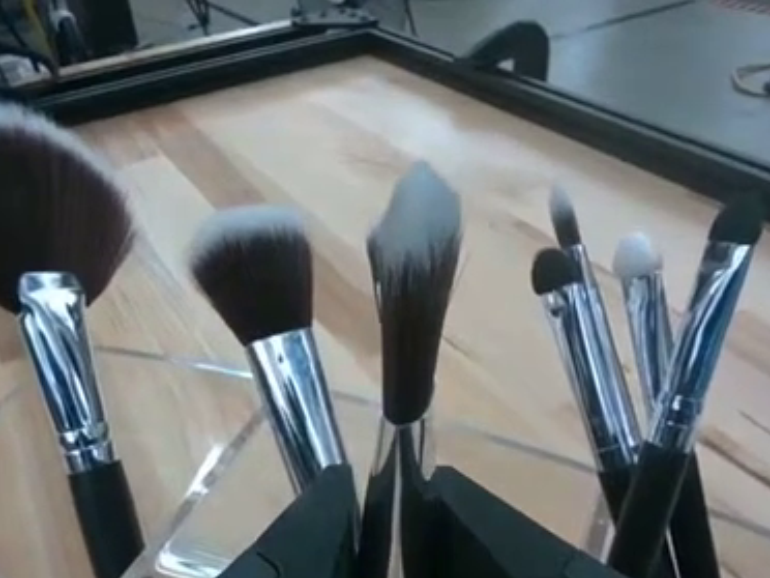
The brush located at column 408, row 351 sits 1.2 in from the gripper's fingertips.
